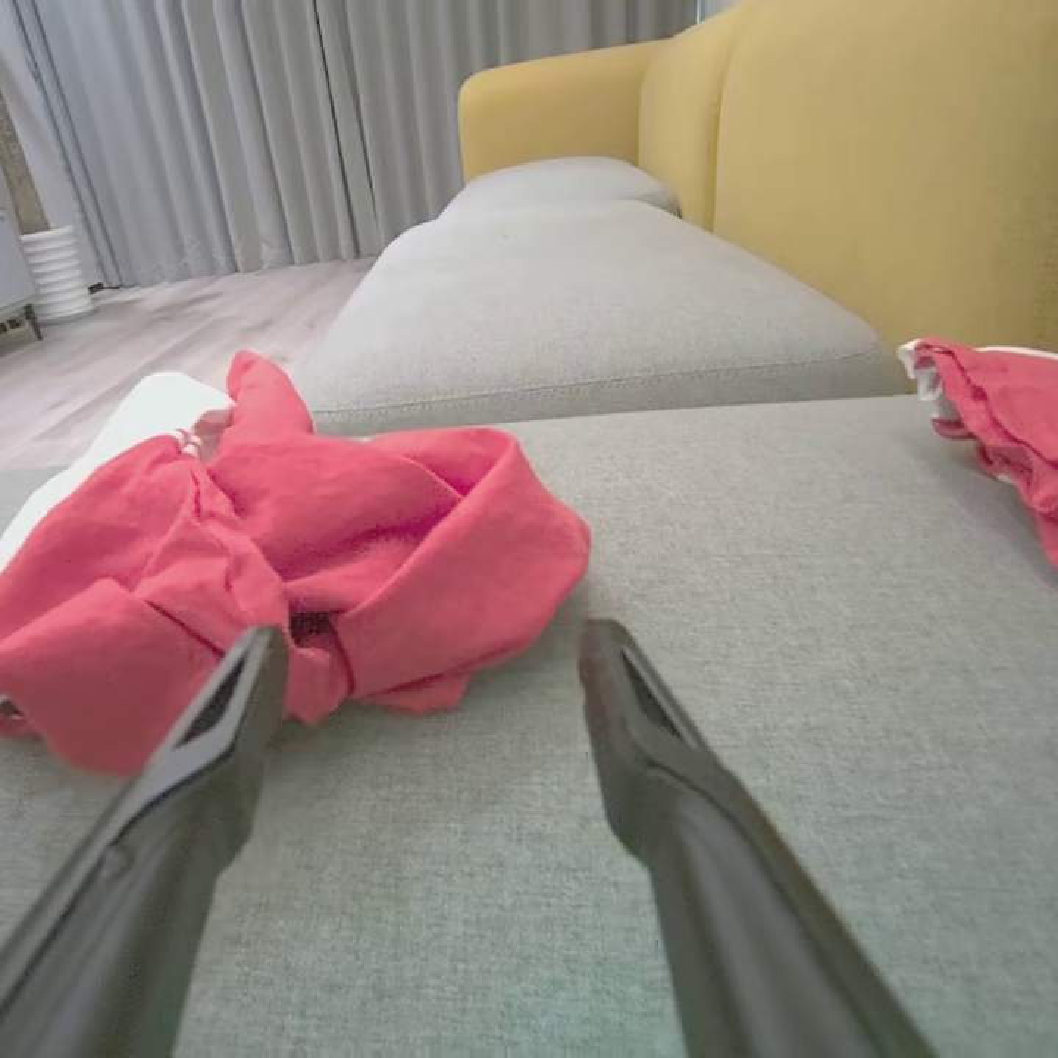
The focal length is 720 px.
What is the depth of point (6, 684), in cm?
17.5
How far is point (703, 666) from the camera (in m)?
0.219
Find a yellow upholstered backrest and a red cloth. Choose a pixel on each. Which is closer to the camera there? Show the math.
Yellow upholstered backrest: at (1052, 174), depth: about 45.7 cm
Red cloth: at (394, 545), depth: about 20.7 cm
Depths: 20.7 < 45.7
Answer: red cloth
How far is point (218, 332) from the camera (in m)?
2.540
